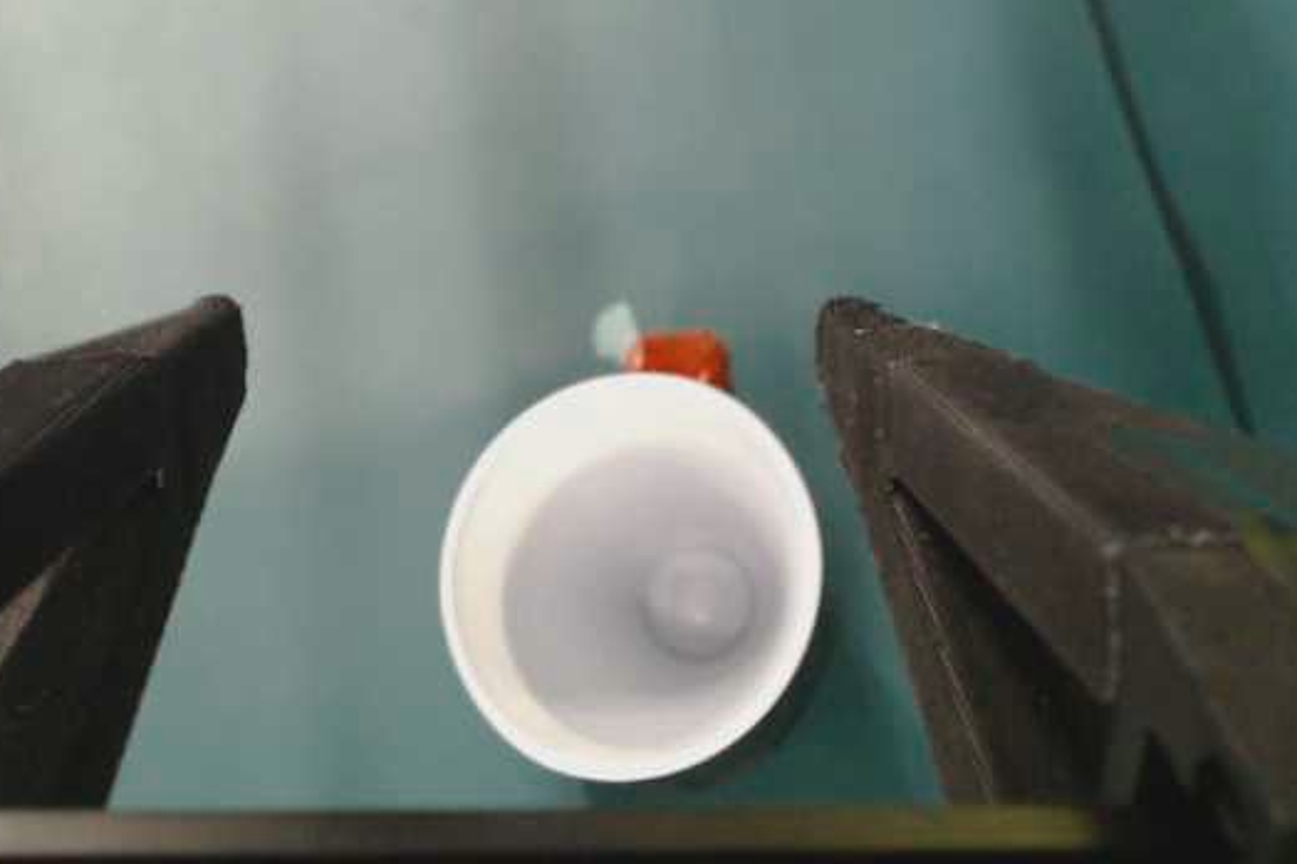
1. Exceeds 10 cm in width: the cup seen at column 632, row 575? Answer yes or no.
No
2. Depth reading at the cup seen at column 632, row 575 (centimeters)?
38.7
